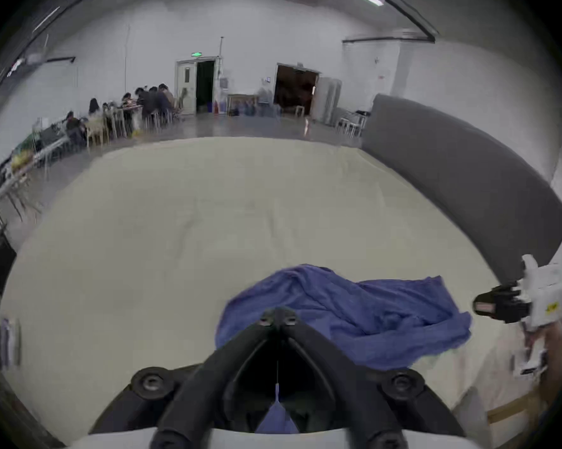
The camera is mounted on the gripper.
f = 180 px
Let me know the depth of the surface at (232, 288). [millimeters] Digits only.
310
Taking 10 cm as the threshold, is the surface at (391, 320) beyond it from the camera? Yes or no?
Yes.
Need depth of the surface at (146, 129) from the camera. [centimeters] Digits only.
319.3
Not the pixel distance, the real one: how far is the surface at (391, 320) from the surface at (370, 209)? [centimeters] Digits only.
41.3
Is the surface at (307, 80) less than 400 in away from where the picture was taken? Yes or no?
Yes.
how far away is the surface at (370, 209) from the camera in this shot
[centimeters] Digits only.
59.2
